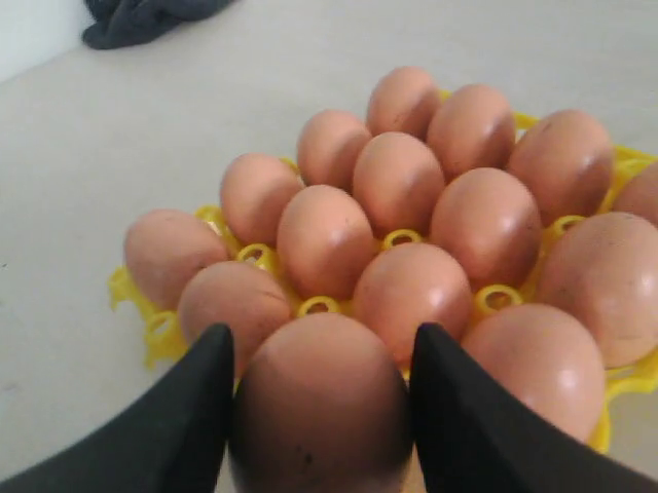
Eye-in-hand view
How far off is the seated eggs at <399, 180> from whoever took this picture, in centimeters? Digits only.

22.1

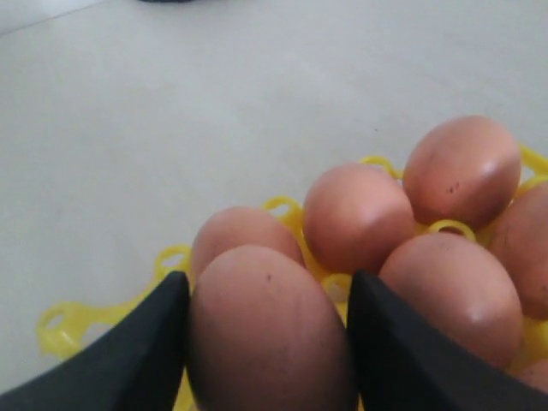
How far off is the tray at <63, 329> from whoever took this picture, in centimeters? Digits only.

15.9

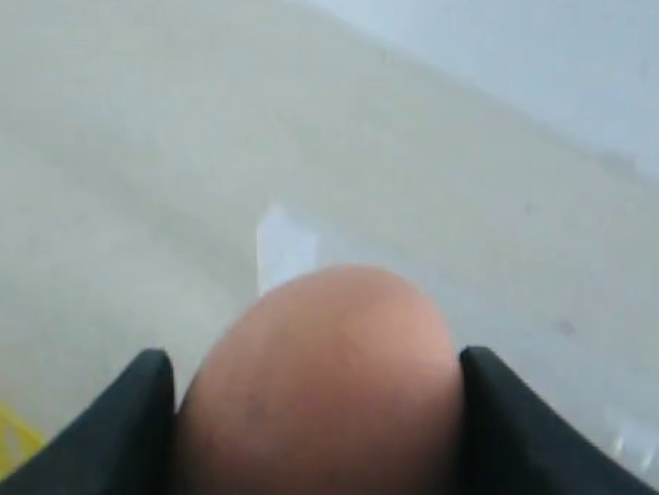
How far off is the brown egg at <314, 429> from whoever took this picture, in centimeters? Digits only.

9.4

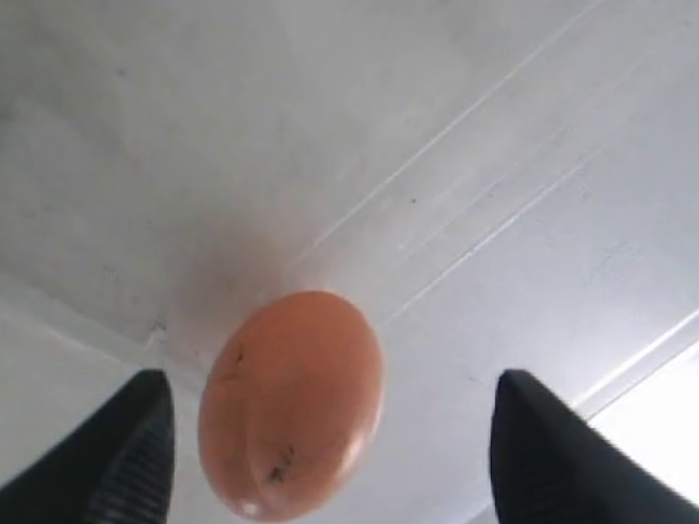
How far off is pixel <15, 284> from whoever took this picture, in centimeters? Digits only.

16.2

